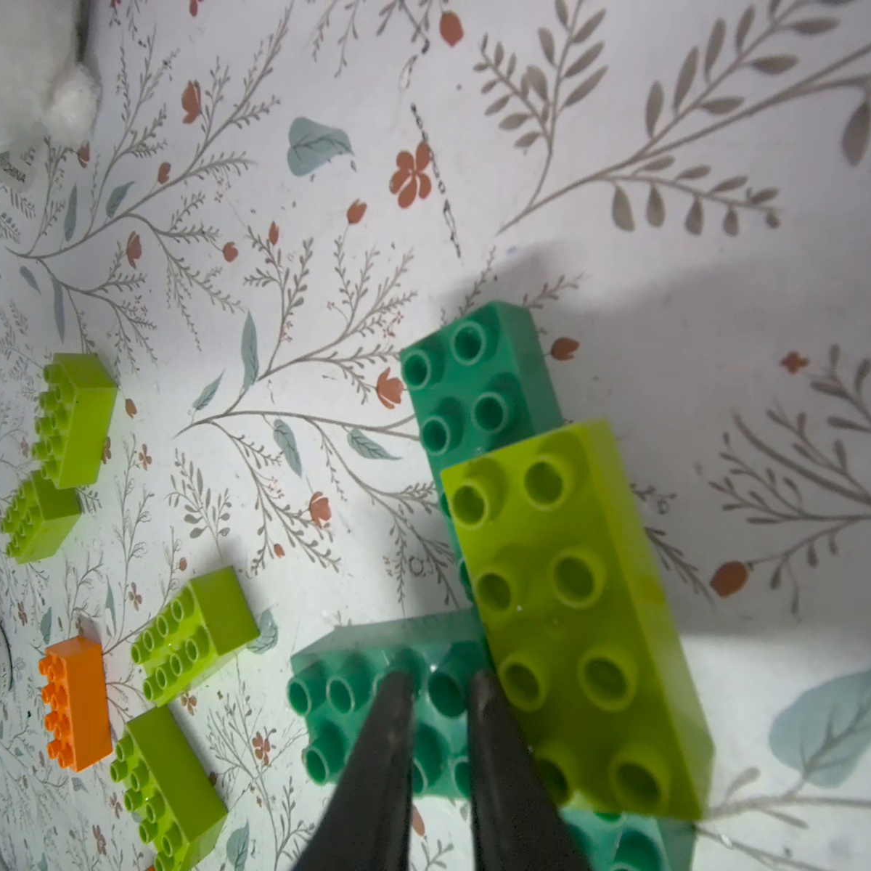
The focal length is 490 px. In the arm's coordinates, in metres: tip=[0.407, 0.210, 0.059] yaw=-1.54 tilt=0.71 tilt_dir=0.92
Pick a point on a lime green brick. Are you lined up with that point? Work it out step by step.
Lime green brick: pixel (551, 533)
Spot straight below the gripper: (472, 679)
Gap right in the picture ≈ 0.019 m
Gap up in the picture ≈ 0.033 m
Picture right, in the arm's axes = (cos(yaw), sin(yaw)) = (cos(-1.54), sin(-1.54)) = (0.031, -1.000)
Picture up, in the arm's axes = (-sin(yaw), cos(yaw)) = (1.000, 0.031)
Move = gap right · picture right + gap up · picture up = 0.019 · (0.031, -1.000) + 0.033 · (1.000, 0.031) = (0.034, -0.018) m
New position = tip + move = (0.407, 0.210) + (0.034, -0.018) = (0.441, 0.192) m
Distance to move = √(0.034² + (-0.018)²) = 0.038 m
Lined up (within 0.02 m)? 0.038 ≥ 0.02, so no
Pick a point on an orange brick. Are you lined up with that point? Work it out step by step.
Orange brick: pixel (72, 666)
Spot straight below the gripper: (472, 679)
Gap right in the picture ≈ -0.286 m
Gap up in the picture ≈ -0.091 m (measured in the arm's xy plane; from this camera angle, the point appears above the landing spot)
Picture right, in the arm's axes = (cos(yaw), sin(yaw)) = (cos(-1.54), sin(-1.54)) = (0.031, -1.000)
Picture up, in the arm's axes = (-sin(yaw), cos(yaw)) = (1.000, 0.031)
Move = gap right · picture right + gap up · picture up = -0.286 · (0.031, -1.000) + (-0.091) · (1.000, 0.031) = (-0.100, 0.283) m
New position = tip + move = (0.407, 0.210) + (-0.100, 0.283) = (0.307, 0.493) m
Distance to move = √((-0.100)² + 0.283²) = 0.300 m
Lined up (within 0.02 m)? 0.300 ≥ 0.02, so no
